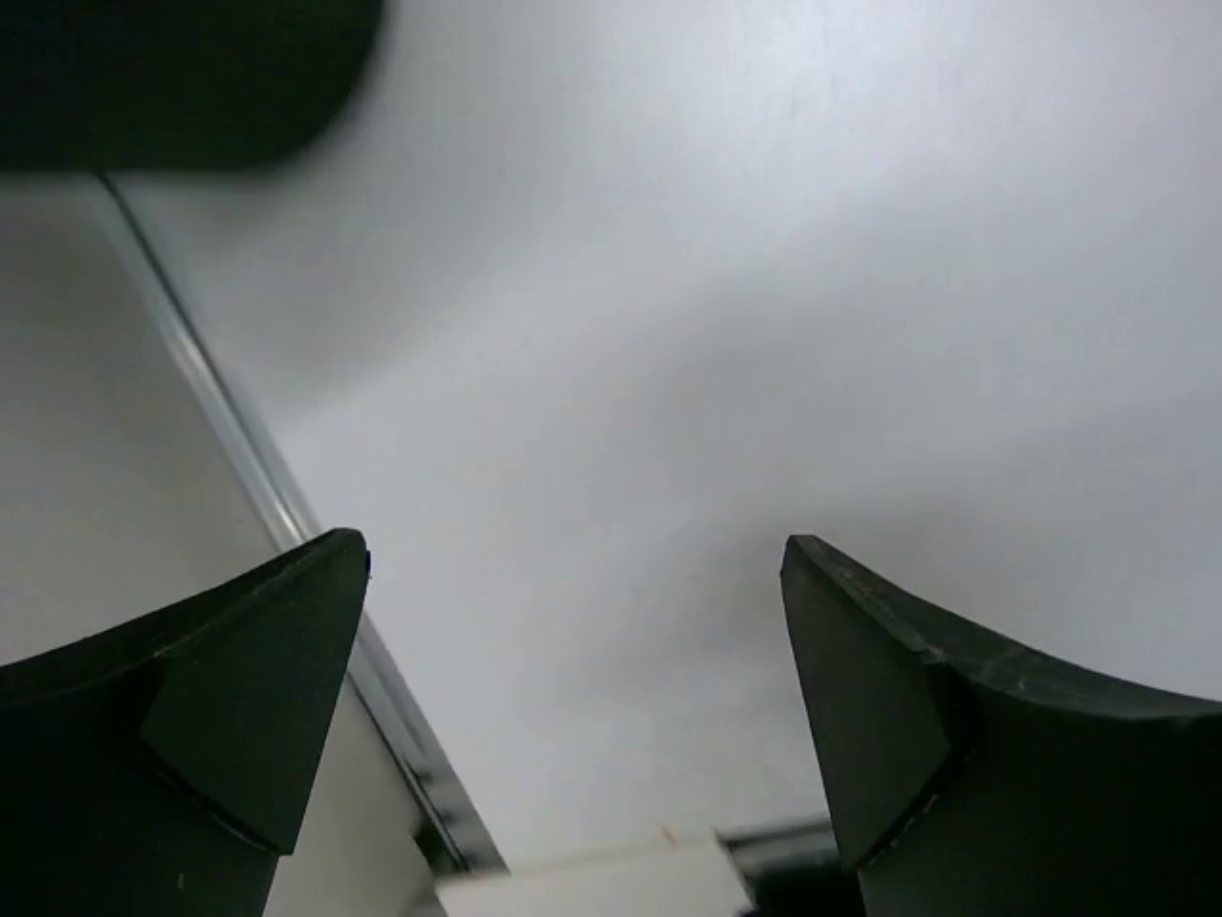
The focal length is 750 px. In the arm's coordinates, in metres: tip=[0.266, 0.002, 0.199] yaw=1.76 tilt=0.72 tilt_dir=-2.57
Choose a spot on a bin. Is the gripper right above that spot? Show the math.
Bin: at (172, 77)
Going straight down, the gripper lands at: (726, 413)
Error right in the picture: about -0.147 m
Error up in the picture: about 0.114 m
Picture right, in the arm's axes = (cos(yaw), sin(yaw)) = (cos(1.76), sin(1.76)) = (-0.188, 0.982)
Picture up, in the arm's axes = (-sin(yaw), cos(yaw)) = (-0.982, -0.188)
Move = error right * picture right + error up * picture up = -0.147 * (-0.188, 0.982) + 0.114 * (-0.982, -0.188) = (-0.084, -0.166) m
Goal = tip + move = (0.266, 0.002) + (-0.084, -0.166) = (0.182, -0.164) m
Distance to move = sqrt((-0.084)^2 + (-0.166)^2) = 0.186 m
Lined up (within 0.02 m)? 0.186 >= 0.02, so no
